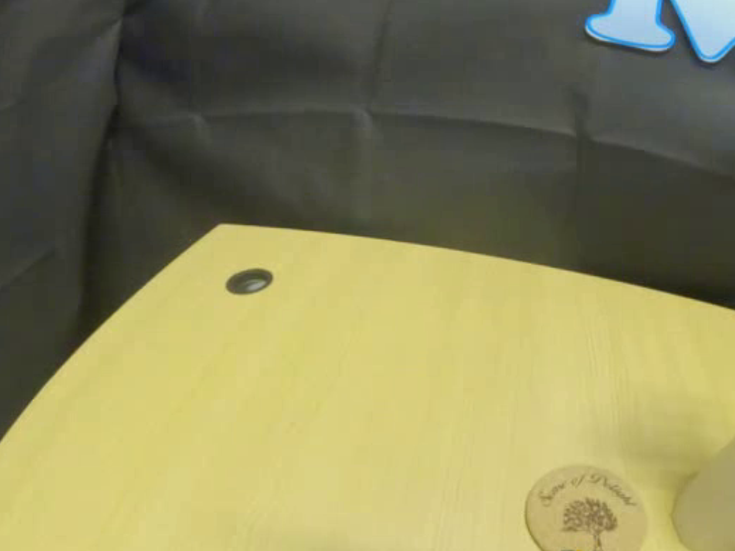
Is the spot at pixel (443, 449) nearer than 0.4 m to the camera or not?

Yes.

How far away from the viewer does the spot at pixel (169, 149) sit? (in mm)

890 mm.

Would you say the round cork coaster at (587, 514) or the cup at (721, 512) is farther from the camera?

The round cork coaster.

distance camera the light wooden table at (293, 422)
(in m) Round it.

0.36 m.

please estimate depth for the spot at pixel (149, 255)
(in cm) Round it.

100 cm.

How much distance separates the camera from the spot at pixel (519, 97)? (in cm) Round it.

62 cm.

